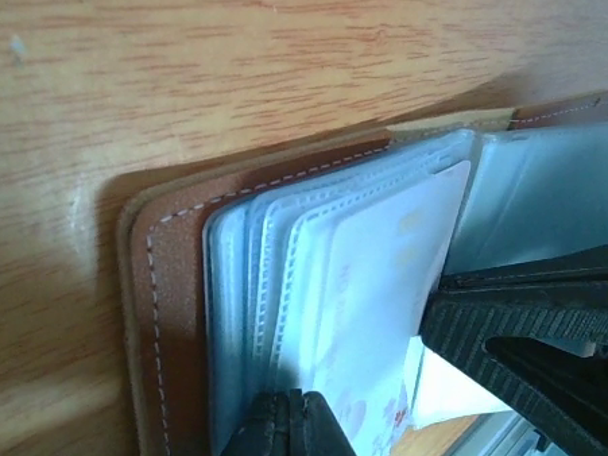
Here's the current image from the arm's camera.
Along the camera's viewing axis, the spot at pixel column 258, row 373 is 8.7 cm out.
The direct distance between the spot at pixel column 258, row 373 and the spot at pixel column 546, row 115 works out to 10.5 cm.
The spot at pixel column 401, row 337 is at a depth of 12.4 cm.
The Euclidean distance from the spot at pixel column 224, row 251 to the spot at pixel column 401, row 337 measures 6.4 cm.
